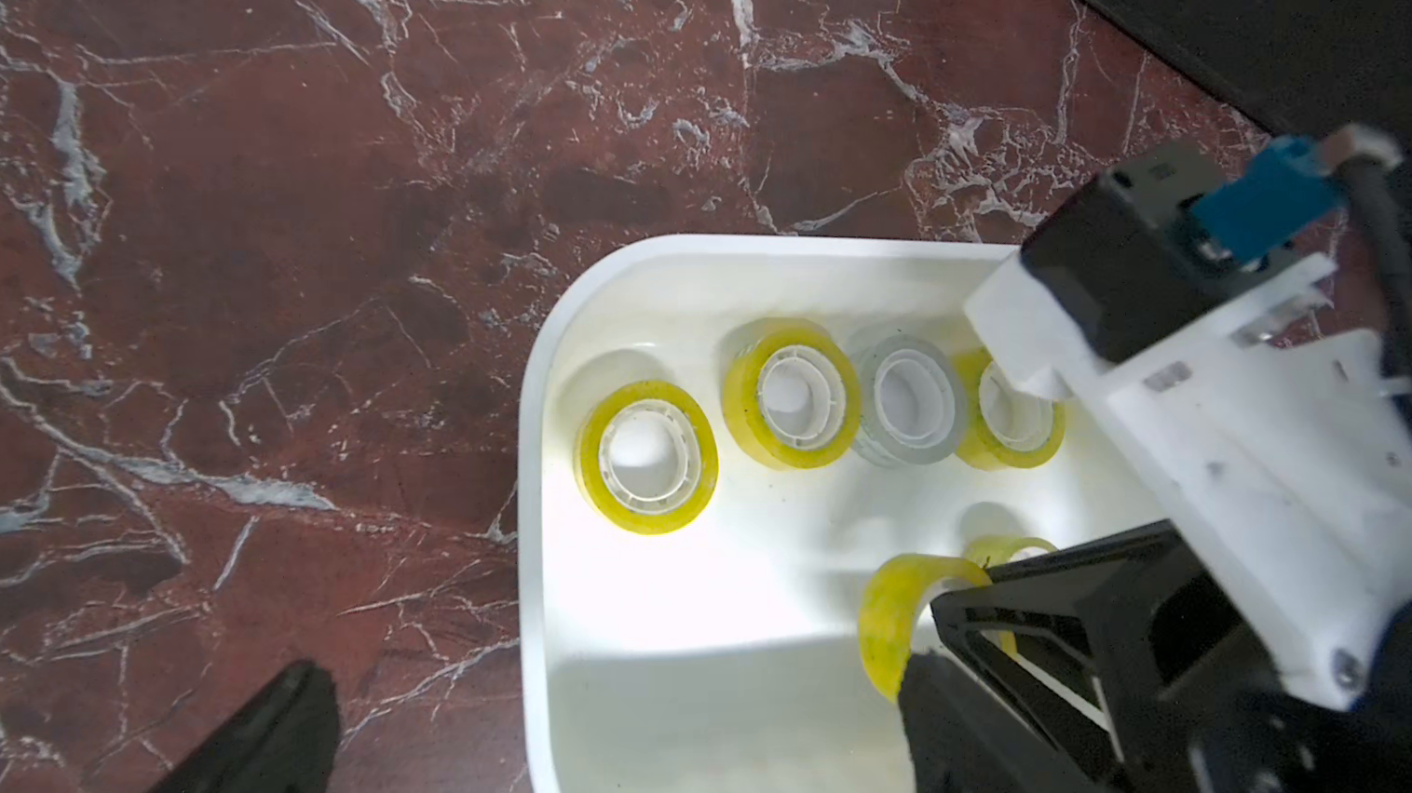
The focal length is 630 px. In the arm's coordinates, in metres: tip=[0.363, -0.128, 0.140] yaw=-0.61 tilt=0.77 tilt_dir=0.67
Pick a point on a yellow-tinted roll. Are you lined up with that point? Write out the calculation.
Yellow-tinted roll: at (982, 435)
Where the gripper would land if lowered vertically: (549, 617)
Error right in the image ≈ 0.175 m
Error up in the image ≈ 0.049 m
Image right, in the arm's axes = (cos(yaw), sin(yaw)) = (cos(-0.61), sin(-0.61)) = (0.820, -0.573)
Image up, in the arm's axes = (-sin(yaw), cos(yaw)) = (0.573, 0.820)
Move = error right × image right + error up × image up = 0.175 × (0.820, -0.573) + 0.049 × (0.573, 0.820) = (0.172, -0.060) m
New position = tip + move = (0.363, -0.128) + (0.172, -0.060) = (0.535, -0.188) m
Length of the move = √(0.172² + (-0.060)²) = 0.182 m
Lined up (within 0.02 m)? 0.182 ≥ 0.02, so no
